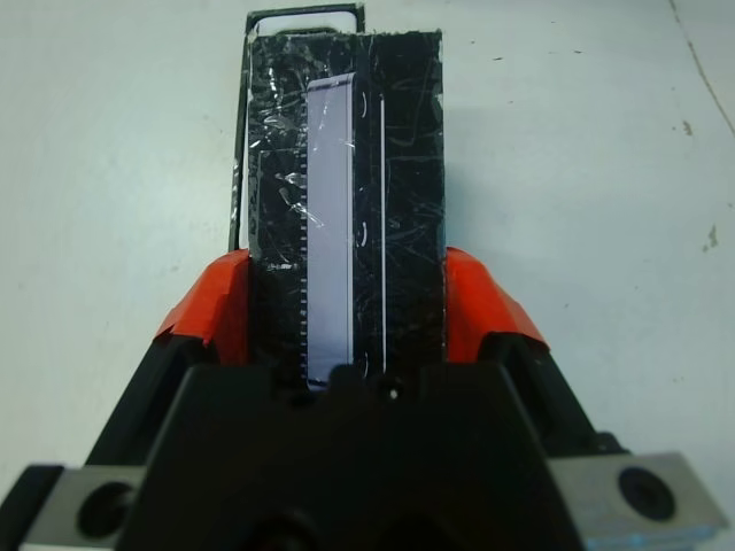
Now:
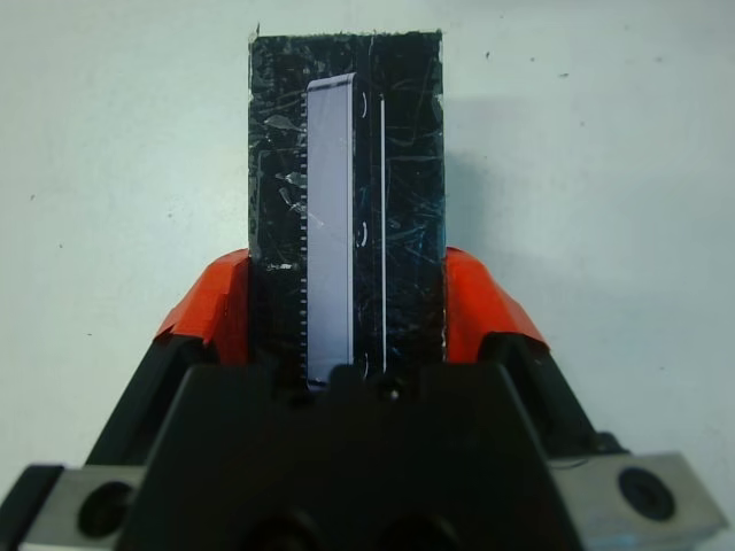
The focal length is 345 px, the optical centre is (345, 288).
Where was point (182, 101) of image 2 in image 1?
[116, 61]
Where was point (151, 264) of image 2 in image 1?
[82, 226]
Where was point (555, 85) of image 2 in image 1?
[476, 72]
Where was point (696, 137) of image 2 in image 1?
[590, 122]
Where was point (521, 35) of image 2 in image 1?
[449, 24]
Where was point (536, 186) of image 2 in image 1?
[459, 160]
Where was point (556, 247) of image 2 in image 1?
[474, 213]
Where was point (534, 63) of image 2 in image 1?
[459, 51]
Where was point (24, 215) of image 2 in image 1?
out of view
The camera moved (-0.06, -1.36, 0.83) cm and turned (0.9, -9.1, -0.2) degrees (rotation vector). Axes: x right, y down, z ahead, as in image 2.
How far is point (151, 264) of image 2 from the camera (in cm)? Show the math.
Same point in image 1: (82, 226)
Lens distortion: small
With the camera's turn undone = (82, 226) rotated by (-0.9, 9.1, 0.2) degrees = (161, 237)
Disparity in y = 237 - 264 = -27 px
Pixels from centre = 237 - 288 = -51 px
Depth = (focal length · move down - pixels from centre · move ahead) / disparity = (345 · (-1.36) - (-51) · 0.83) / (-27) = (-469.2 - (-42.33)) / (-27) = -426.87 / (-27) = 15.8 cm
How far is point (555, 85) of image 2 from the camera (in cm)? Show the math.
Same point in image 1: (476, 72)
Lens distortion: small
With the camera's turn undone = (476, 72) rotated by (-0.9, 9.1, 0.2) degrees = (542, 64)
Disparity in y = 64 - 85 = -21 px
Pixels from centre = 64 - 288 = -224 px
Depth = (focal length · move down - pixels from centre · move ahead) / disparity = (345 · (-1.36) - (-224) · 0.83) / (-21) = (-469.2 - (-185.92)) / (-21) = -283.28 / (-21) = 13.5 cm
